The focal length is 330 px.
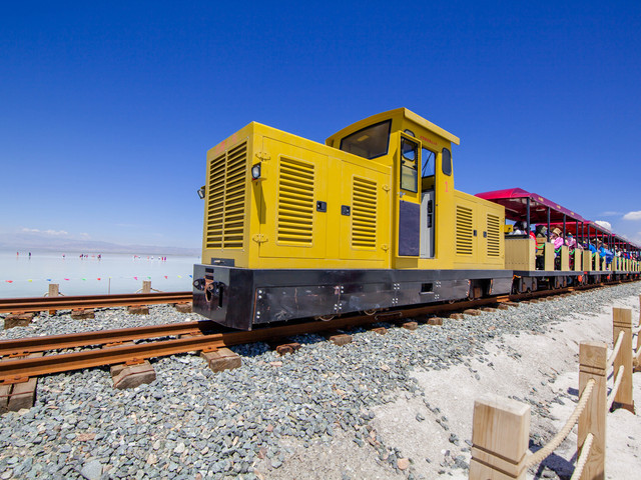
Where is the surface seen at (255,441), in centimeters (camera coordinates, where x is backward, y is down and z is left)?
(-243, 147, 47)

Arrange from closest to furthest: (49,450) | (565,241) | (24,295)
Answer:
(49,450) < (24,295) < (565,241)

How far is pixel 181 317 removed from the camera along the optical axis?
5.67 meters

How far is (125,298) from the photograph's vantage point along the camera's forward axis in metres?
6.56

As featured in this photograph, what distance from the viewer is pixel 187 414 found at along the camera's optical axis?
8.62ft

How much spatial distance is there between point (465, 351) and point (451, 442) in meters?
1.93

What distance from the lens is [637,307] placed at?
458 inches

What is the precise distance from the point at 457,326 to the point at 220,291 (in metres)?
4.00

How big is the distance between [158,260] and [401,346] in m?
34.1

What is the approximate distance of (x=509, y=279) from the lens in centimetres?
833

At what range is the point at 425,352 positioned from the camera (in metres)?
4.29

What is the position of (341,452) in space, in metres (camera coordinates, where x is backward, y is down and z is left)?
(-2.49, 1.58, -0.15)

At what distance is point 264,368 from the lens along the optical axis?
3471mm

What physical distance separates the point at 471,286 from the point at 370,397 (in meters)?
5.16

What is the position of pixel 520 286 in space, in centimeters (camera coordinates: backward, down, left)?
(-990, 138, -592)

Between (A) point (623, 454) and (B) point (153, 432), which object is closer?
(B) point (153, 432)

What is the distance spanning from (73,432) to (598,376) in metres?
3.88

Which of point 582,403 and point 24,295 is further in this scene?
point 24,295

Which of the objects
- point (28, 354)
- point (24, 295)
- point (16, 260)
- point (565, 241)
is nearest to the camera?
point (28, 354)

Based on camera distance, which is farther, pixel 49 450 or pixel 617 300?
pixel 617 300

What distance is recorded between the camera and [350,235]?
491cm

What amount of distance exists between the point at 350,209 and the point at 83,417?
3.72m

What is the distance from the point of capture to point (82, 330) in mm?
4785
